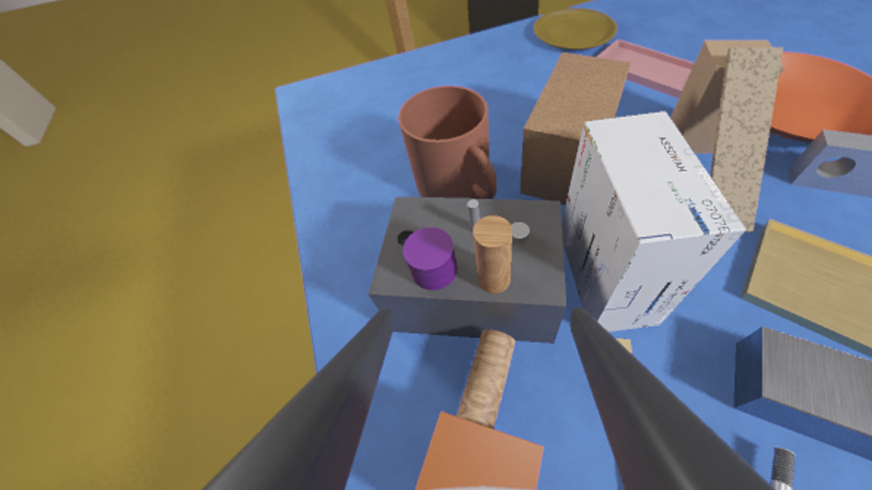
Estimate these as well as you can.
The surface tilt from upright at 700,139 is 0°.
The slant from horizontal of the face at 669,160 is 0°.
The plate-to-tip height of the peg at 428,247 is 3.1 cm.
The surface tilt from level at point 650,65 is 1°.
